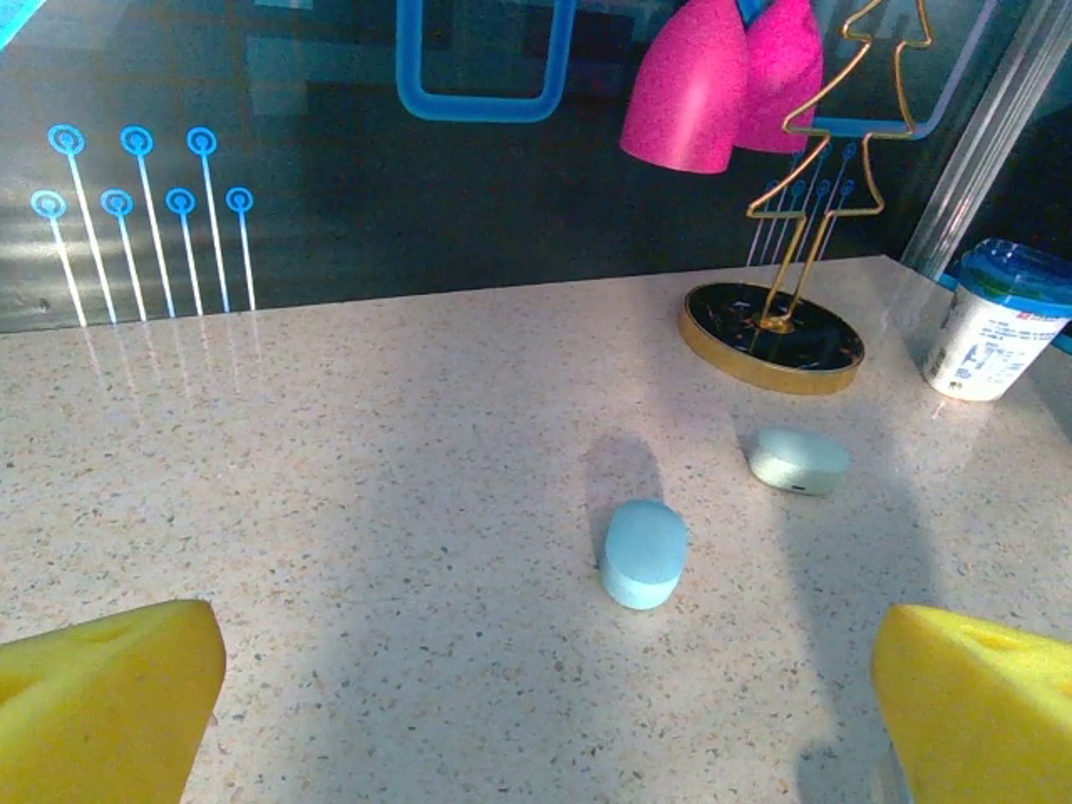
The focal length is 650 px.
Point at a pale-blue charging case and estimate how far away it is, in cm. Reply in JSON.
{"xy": [642, 561], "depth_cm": 31.5}
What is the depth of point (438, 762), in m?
0.252
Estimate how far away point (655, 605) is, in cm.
32.0
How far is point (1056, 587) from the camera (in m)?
0.376
